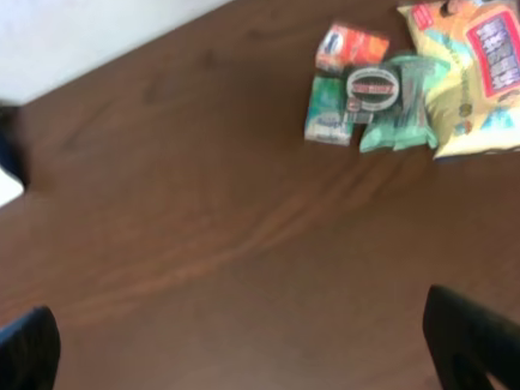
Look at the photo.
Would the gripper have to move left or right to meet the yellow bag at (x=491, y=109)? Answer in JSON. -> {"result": "right"}
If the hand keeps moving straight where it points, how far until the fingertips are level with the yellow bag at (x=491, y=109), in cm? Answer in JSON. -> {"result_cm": 31.1}
